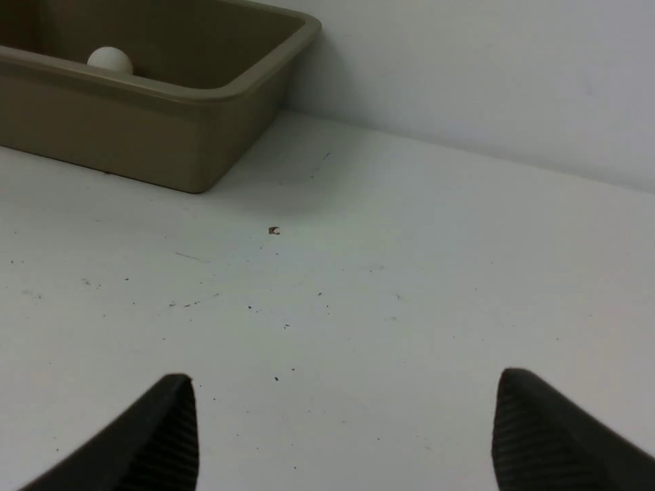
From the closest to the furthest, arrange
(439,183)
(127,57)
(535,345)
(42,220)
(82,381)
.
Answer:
(82,381), (535,345), (42,220), (439,183), (127,57)

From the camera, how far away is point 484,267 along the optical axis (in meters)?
0.431

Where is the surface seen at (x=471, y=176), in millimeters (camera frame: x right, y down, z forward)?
(125, -60, 539)

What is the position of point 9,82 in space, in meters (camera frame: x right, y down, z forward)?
(-0.215, -0.110, 0.423)

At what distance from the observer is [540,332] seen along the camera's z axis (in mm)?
380

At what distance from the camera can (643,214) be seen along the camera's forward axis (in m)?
0.522

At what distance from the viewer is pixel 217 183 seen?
481mm

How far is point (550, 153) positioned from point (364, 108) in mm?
178

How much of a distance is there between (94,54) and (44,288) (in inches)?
11.62

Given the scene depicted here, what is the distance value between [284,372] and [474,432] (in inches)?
4.02

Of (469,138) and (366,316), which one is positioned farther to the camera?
(469,138)

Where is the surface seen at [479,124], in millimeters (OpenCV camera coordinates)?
(141, -112, 576)

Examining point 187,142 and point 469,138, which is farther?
point 469,138

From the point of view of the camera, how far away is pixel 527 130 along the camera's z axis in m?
0.567

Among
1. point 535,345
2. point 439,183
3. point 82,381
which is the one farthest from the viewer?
point 439,183

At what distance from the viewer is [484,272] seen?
0.426 m

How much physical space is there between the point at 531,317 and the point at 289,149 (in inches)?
10.12

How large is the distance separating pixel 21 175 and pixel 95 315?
0.170 meters

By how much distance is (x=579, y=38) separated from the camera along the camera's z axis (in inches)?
20.21

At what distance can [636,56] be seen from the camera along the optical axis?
509 mm

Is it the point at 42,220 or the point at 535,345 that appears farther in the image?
the point at 42,220

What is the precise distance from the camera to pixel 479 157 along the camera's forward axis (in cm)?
57.5

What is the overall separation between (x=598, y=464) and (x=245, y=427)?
0.237 metres
